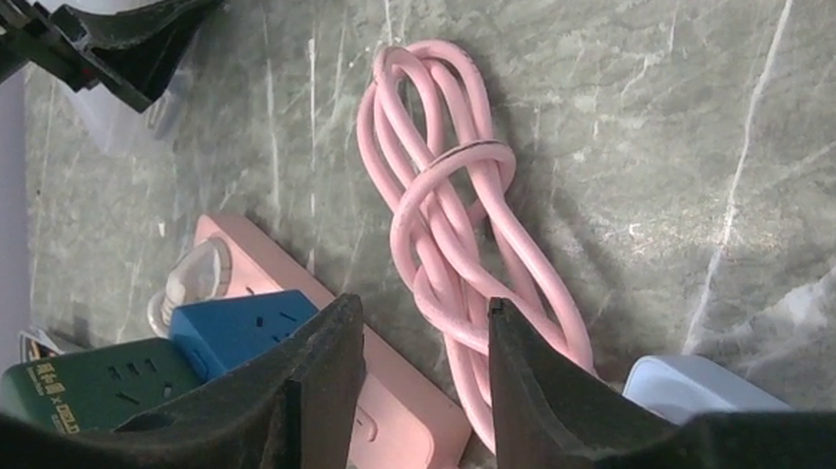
Laterally, the socket at 412,426 lies away from the gripper tips by 8 mm to the left.
Projected onto the approach axis, the distance from the fingertips to the socket at 412,426 comes to 19 mm.
